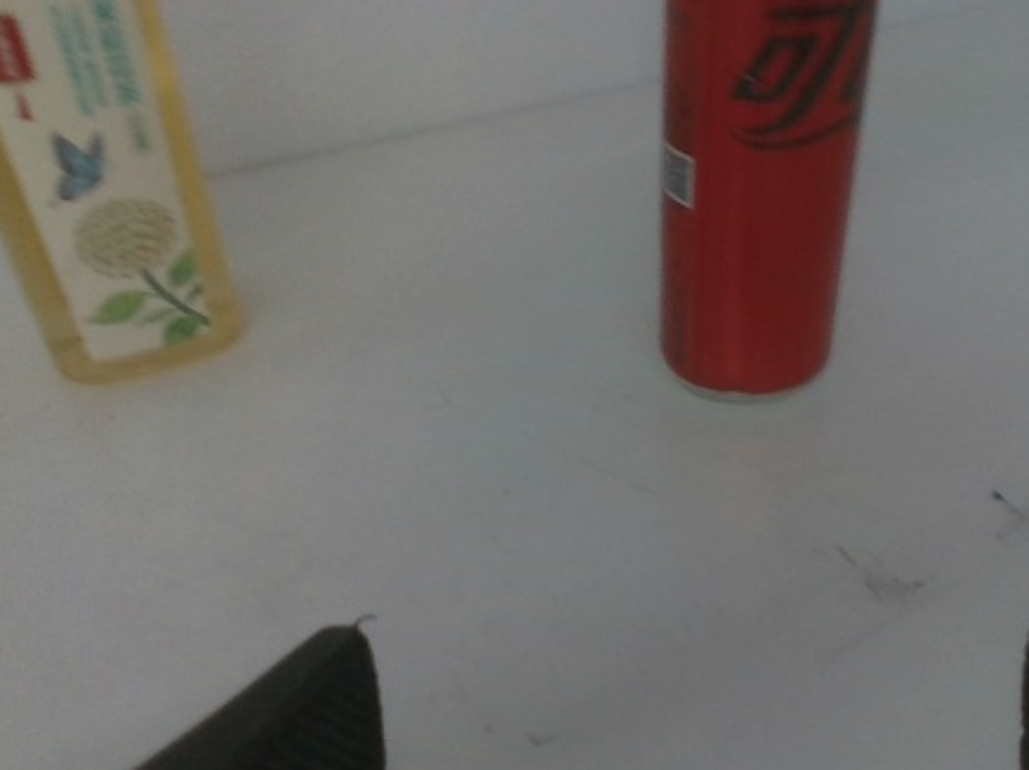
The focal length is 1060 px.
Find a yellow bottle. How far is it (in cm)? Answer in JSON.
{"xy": [55, 67], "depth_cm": 29.2}
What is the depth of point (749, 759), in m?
0.23
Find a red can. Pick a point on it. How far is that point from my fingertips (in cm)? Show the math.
Where the fingertips would meet: at (695, 702), depth ≈ 11.9 cm
Red can: at (766, 57), depth ≈ 26.2 cm
Ahead = object depth − fingertip depth = 26.2 − 11.9 = 14.3 cm
Right of the fingertips ≈ 2.2 cm
Down from the fingertips ≈ -12.1 cm
Straight-line distance = √(ahead² + right² + down²) = √(14.3² + 2.2² + (-12.1)²) = 18.9 cm
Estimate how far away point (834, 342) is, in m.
0.37
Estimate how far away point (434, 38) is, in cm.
51.9
